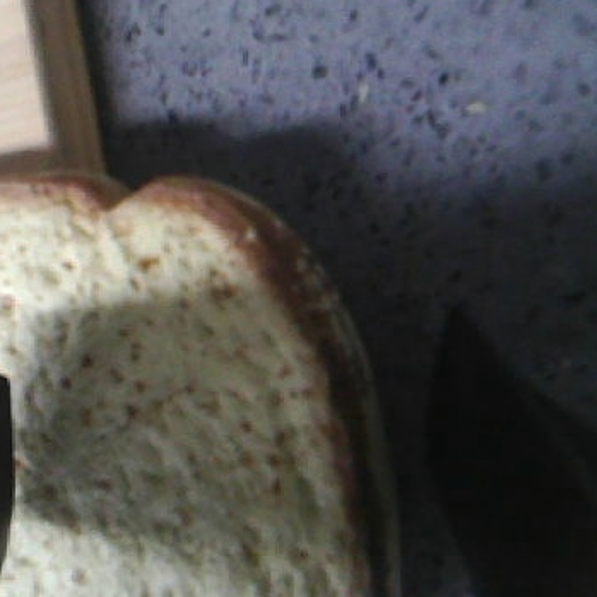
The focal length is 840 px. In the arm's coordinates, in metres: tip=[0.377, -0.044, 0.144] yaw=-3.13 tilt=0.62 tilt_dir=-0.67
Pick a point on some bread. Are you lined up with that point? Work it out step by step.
Bread: at (199, 455)
Going straight down, the gripper lands at: (224, 408)
Error right in the picture ≈ -0.004 m
Error up in the picture ≈ -0.007 m
Picture right, in the arm's axes = (cos(yaw), sin(yaw)) = (cos(-3.13), sin(-3.13)) = (-1.000, -0.012)
Picture up, in the arm's axes = (-sin(yaw), cos(yaw)) = (0.012, -1.000)
Move = error right × picture right + error up × picture up = -0.004 × (-1.000, -0.012) + (-0.007) × (0.012, -1.000) = (0.004, 0.007) m
New position = tip + move = (0.377, -0.044) + (0.004, 0.007) = (0.381, -0.037) m
Distance to move = √(0.004² + 0.007²) = 0.008 m
Lined up (within 0.02 m)? 0.008 < 0.02, so yes
